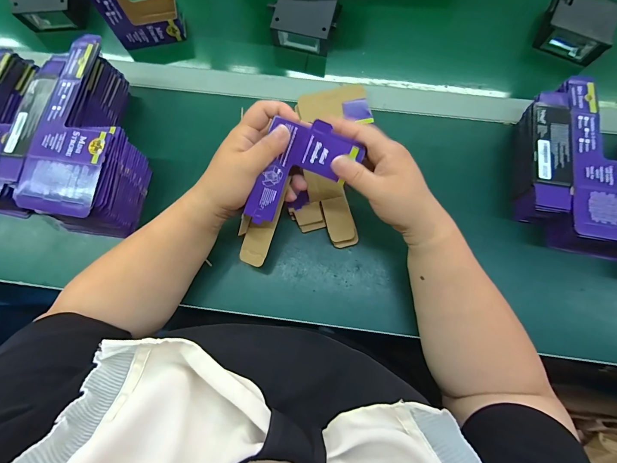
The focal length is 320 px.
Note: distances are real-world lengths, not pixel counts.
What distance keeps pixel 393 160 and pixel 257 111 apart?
0.454 ft

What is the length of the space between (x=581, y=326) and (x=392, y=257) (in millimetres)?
234

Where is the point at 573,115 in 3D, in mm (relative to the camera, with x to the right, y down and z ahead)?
(323, -142, 387)

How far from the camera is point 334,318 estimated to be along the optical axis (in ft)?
1.253

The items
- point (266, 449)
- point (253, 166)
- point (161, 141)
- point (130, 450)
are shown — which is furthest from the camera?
point (161, 141)

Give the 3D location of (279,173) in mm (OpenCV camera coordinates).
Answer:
(-29, -59, 323)

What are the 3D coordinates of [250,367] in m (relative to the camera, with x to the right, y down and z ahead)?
(-0.046, 0.107, 0.256)

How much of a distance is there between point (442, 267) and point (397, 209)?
0.230 feet

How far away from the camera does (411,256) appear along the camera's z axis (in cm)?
34.0

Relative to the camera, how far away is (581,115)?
1.268ft

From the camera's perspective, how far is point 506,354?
30.6 cm

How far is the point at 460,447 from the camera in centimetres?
22.4

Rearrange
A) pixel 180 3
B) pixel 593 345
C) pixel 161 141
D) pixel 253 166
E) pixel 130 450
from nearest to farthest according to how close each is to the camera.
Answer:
pixel 130 450, pixel 253 166, pixel 593 345, pixel 161 141, pixel 180 3

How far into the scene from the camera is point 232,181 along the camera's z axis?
30.9 centimetres

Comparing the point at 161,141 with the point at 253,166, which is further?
the point at 161,141

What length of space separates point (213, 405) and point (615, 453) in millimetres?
459

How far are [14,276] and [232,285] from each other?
0.890 ft

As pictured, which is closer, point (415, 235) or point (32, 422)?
point (32, 422)

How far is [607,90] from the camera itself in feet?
3.252

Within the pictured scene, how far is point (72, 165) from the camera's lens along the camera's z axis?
342 millimetres

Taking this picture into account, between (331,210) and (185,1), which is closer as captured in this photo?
(331,210)

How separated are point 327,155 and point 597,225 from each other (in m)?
0.304

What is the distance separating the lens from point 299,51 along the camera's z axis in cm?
48.4
